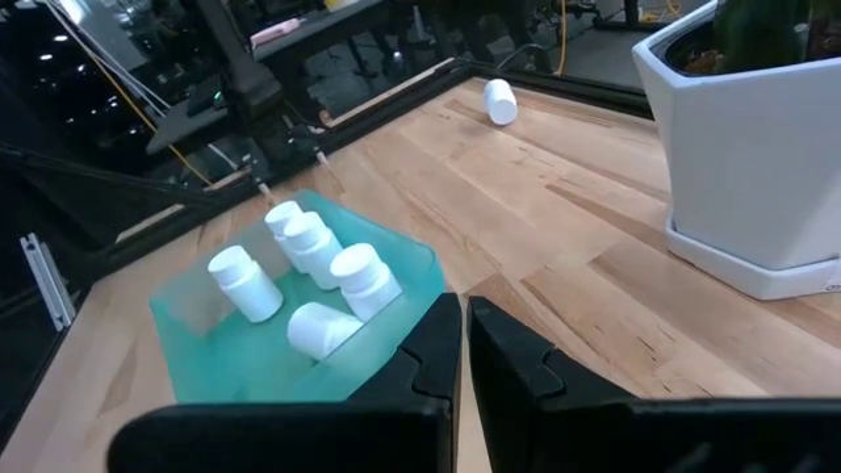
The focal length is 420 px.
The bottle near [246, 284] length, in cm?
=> 7.5 cm
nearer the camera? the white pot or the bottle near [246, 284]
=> the white pot
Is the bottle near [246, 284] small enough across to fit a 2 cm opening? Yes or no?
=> no
